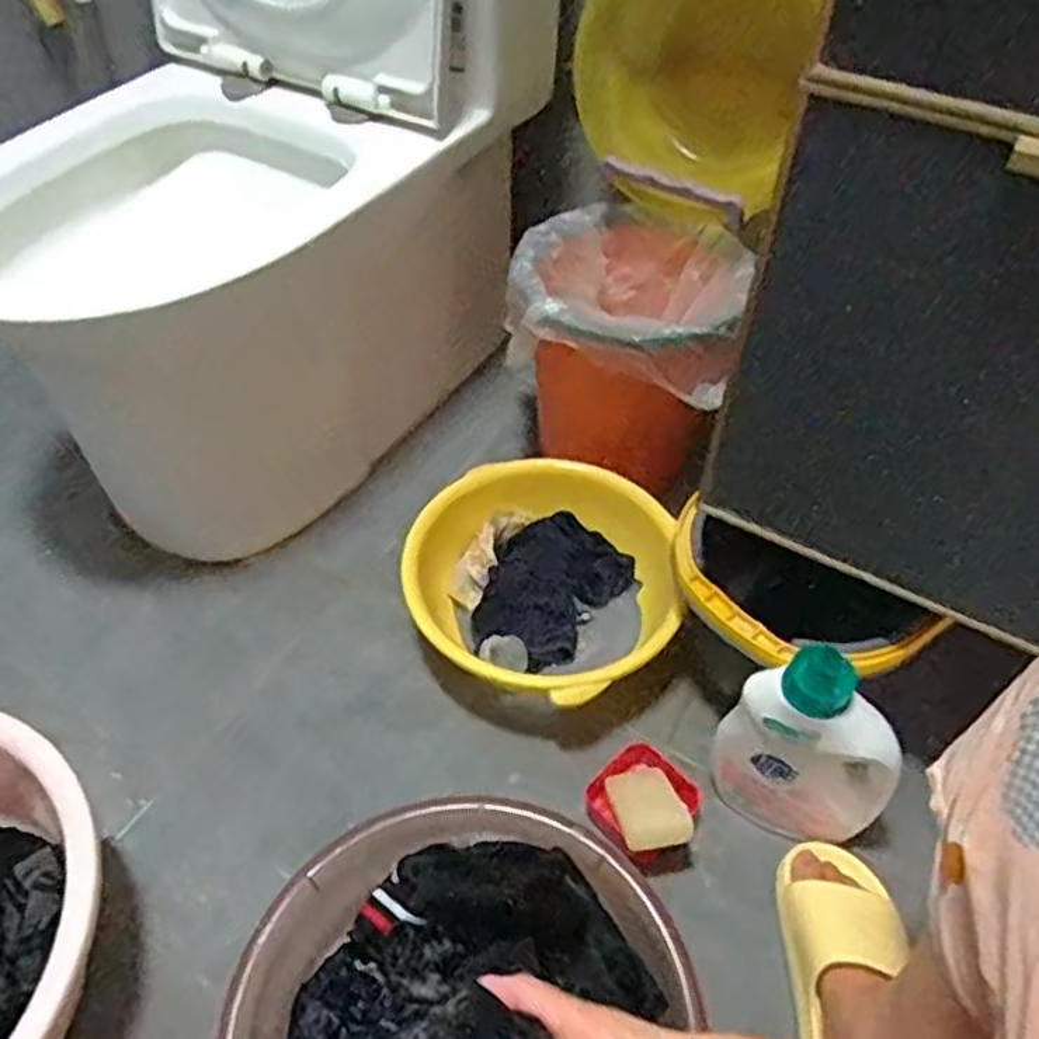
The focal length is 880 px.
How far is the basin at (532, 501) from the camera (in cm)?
99.0
